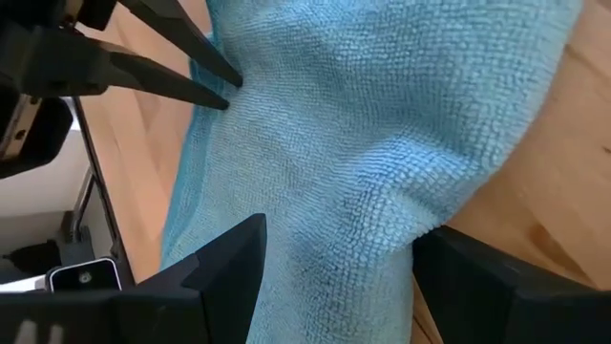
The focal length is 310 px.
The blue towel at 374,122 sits 3.8 centimetres from the gripper's fingertips.
